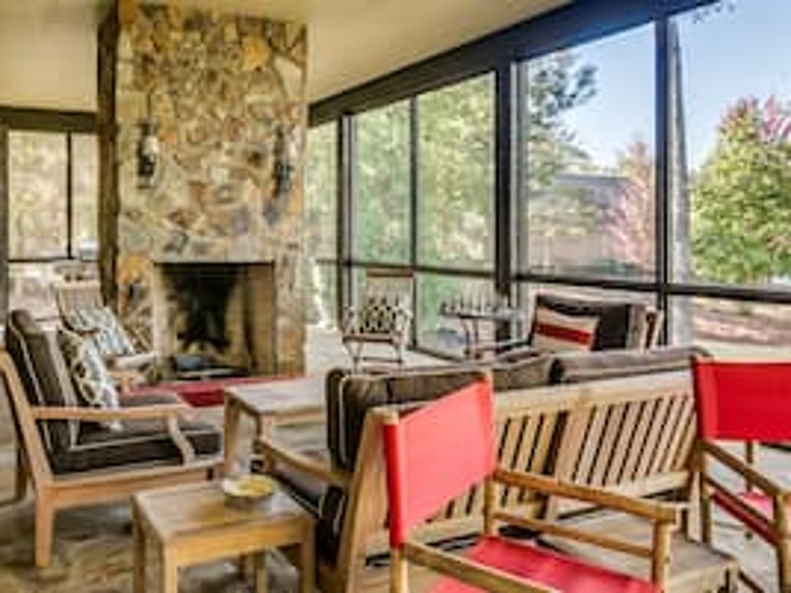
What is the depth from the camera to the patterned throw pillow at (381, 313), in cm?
683.2
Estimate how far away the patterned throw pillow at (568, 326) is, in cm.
470.5
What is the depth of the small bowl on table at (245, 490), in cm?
230.3
